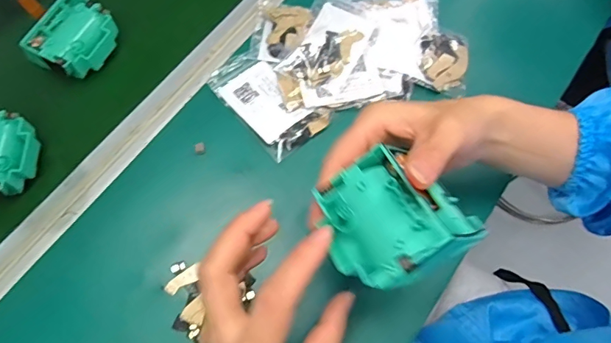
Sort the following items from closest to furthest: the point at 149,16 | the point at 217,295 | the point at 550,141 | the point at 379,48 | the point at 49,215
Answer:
the point at 217,295 → the point at 550,141 → the point at 49,215 → the point at 379,48 → the point at 149,16

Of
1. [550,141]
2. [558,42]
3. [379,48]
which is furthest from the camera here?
[558,42]

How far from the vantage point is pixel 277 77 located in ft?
1.500

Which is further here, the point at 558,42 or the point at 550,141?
the point at 558,42

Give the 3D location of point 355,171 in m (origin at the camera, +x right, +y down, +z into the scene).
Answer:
(0.031, 0.000, 0.280)

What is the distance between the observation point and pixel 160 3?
0.539 metres

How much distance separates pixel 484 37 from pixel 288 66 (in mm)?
421

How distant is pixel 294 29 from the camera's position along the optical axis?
0.473 metres

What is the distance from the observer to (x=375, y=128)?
11.93 inches

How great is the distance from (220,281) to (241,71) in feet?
0.878

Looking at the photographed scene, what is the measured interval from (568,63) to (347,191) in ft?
1.806

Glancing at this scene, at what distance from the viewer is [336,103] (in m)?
0.448

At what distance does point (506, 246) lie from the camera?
1120mm

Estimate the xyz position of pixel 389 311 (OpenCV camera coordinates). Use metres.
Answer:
(0.075, 0.126, 0.406)

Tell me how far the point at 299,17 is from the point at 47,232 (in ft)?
1.058

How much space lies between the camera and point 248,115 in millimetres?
444

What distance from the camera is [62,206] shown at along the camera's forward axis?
0.408 meters

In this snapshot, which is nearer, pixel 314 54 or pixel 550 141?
pixel 550 141

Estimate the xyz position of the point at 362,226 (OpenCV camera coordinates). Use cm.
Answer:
(3.4, 3.3, 27.2)

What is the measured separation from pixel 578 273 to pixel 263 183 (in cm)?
94.9

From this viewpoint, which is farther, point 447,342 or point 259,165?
point 447,342

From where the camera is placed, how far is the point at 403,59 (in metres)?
0.461

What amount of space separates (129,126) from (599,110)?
408 millimetres
